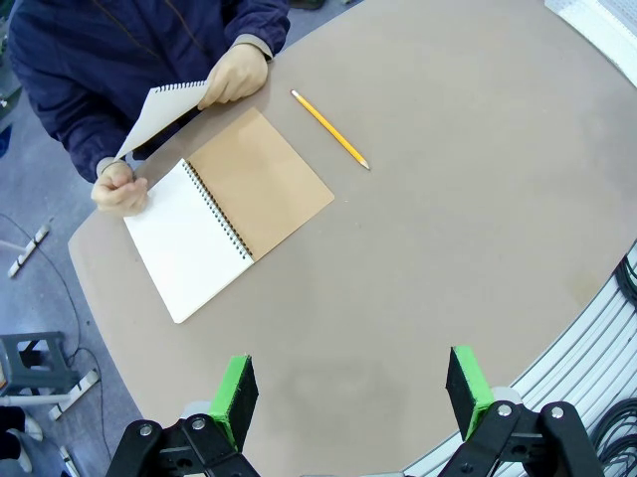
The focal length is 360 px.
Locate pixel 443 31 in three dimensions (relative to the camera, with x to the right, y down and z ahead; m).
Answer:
(0.206, -0.350, 0.497)

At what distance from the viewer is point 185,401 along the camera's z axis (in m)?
0.446

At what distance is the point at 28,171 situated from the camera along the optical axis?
186.3 centimetres

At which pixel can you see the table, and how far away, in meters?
(448, 249), 0.424 meters

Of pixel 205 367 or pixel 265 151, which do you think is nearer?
pixel 205 367

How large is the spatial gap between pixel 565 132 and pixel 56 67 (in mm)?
769

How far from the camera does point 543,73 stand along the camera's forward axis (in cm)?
44.8

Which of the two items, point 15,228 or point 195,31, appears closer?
point 195,31

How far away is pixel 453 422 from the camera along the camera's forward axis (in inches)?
14.82

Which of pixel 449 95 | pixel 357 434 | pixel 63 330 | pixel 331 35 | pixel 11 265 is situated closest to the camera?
pixel 357 434

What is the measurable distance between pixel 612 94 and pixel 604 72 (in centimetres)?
5.0

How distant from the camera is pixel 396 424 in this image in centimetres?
39.0

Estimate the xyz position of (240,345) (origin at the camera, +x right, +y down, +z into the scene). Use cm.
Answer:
(-10.1, 13.2, 44.8)

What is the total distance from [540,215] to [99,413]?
189.7cm

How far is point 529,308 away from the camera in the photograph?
15.25 inches

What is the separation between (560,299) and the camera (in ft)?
1.247

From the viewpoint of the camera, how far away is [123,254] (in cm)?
51.5

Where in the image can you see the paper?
[160,110]

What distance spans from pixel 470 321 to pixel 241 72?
0.456 m
